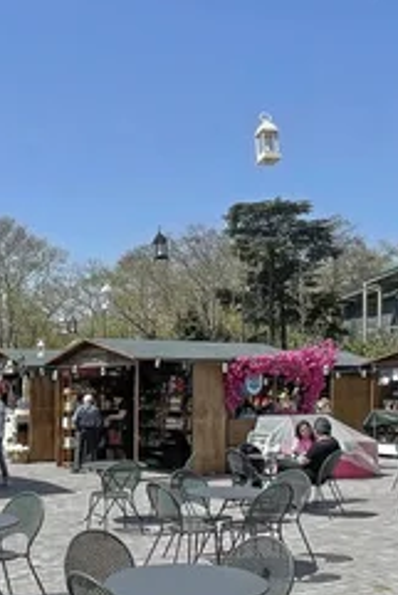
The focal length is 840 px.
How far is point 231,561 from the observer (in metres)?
5.74

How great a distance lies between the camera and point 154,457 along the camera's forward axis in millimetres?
17089

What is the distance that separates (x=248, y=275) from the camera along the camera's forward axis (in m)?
41.3

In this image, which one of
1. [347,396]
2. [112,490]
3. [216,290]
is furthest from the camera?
[216,290]

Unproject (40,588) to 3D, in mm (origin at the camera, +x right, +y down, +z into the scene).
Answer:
(-1402, 2553, 7794)

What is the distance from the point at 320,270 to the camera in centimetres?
4486

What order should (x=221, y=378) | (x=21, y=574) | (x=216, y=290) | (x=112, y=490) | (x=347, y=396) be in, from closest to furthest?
1. (x=21, y=574)
2. (x=112, y=490)
3. (x=221, y=378)
4. (x=347, y=396)
5. (x=216, y=290)

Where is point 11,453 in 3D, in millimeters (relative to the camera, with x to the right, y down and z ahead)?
(-4428, 3612, 20374)

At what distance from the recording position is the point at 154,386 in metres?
17.3

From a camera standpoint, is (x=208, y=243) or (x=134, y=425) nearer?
(x=134, y=425)

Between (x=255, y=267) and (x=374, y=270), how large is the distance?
927 cm

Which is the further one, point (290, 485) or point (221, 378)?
point (221, 378)

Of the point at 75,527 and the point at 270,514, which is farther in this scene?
the point at 75,527

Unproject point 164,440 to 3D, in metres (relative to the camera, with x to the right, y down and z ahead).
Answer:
(-0.68, 2.76, 16.89)

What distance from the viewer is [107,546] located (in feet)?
18.0

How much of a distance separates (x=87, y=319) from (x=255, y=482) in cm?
3336

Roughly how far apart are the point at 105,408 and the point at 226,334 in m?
23.3

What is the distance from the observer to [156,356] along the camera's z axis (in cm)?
1577

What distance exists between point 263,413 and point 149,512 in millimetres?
6112

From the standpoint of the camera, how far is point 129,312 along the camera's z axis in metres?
41.1

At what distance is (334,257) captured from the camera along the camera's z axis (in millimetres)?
43472

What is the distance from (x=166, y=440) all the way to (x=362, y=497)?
436 cm

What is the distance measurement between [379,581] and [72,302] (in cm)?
3772
